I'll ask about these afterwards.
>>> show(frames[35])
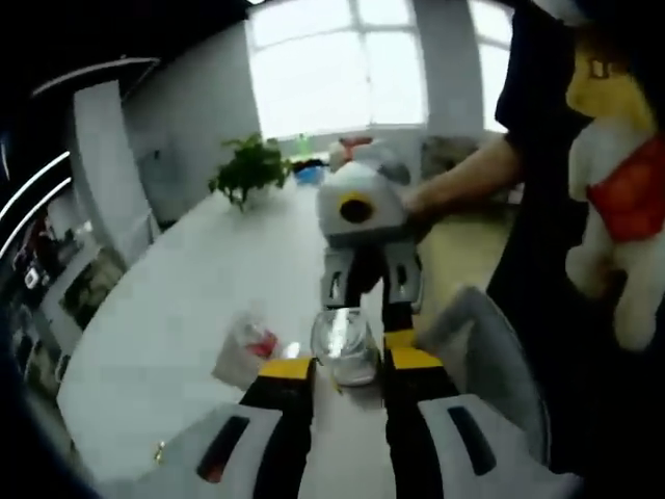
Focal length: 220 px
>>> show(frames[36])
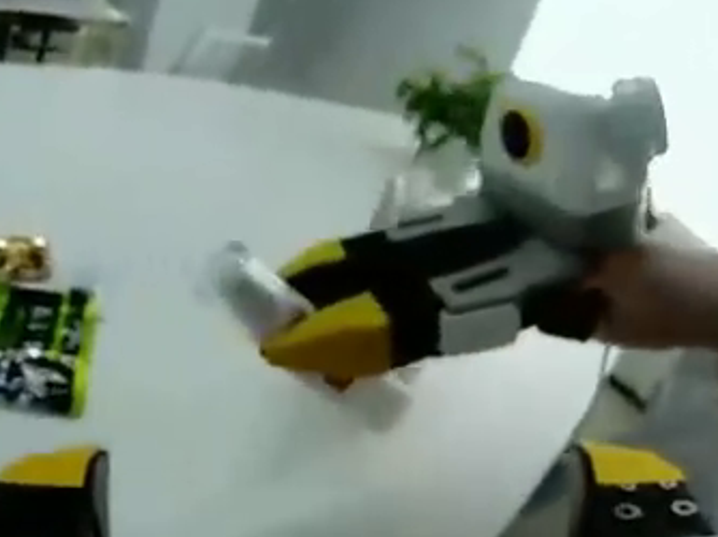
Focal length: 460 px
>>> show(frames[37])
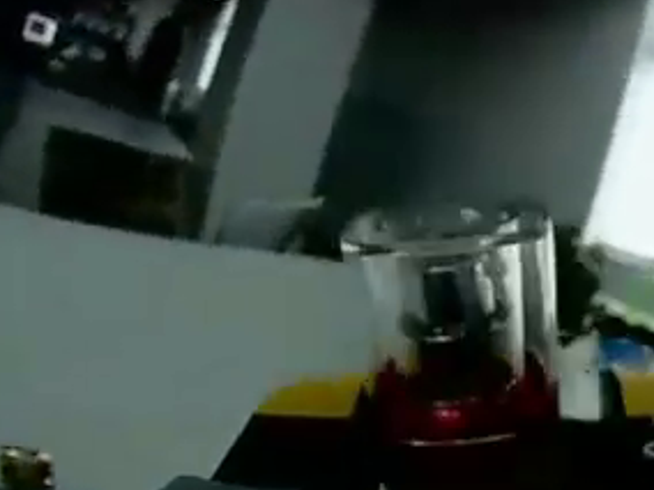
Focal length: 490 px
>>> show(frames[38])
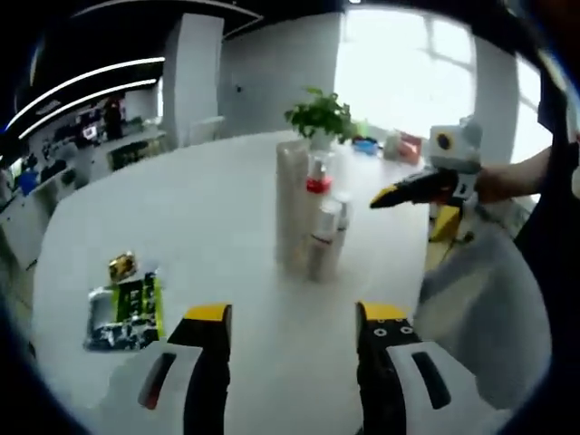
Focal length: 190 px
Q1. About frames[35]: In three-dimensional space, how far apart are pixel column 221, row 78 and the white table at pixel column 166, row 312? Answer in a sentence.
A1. The distance separating pixel column 221, row 78 and the white table at pixel column 166, row 312 is roughly 2.617 meters.

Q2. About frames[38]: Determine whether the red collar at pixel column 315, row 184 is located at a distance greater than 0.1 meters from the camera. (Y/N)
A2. Y

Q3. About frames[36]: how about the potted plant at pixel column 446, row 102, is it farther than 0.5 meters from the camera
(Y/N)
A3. Y

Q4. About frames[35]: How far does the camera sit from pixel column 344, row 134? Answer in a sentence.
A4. The camera is separated from pixel column 344, row 134 by 2.097 meters.

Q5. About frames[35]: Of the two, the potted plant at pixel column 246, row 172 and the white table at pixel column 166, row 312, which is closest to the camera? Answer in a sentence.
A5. When the potted plant at pixel column 246, row 172 and the white table at pixel column 166, row 312 are compared by distance to the camera, the closer is the white table.

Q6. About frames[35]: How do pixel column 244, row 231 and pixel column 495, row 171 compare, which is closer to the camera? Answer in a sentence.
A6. From the camera's viewpoint, the closer of pixel column 244, row 231 and pixel column 495, row 171 is pixel column 495, row 171.

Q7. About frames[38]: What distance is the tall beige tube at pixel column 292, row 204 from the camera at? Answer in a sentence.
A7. Seen from the camera, the tall beige tube at pixel column 292, row 204 lies at a depth of 0.219 meters.

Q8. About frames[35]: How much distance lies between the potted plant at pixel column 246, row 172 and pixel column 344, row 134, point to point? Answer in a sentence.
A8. The potted plant at pixel column 246, row 172 and pixel column 344, row 134 sit about 1.610 meters from each other.

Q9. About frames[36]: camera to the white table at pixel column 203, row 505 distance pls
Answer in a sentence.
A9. The camera sees the white table at pixel column 203, row 505 at a depth of 0.242 meters.

